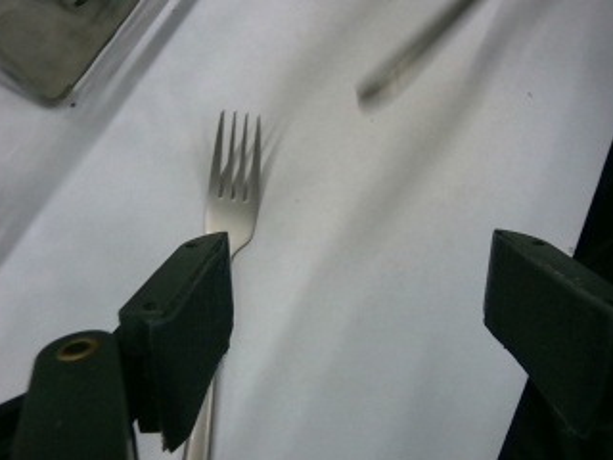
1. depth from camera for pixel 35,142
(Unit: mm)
199
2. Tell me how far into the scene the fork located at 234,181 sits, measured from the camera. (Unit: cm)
20.6
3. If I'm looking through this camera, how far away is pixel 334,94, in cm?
22.1
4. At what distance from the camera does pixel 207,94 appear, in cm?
21.3
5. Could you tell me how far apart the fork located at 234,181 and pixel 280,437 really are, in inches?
4.7
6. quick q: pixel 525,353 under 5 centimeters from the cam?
No.
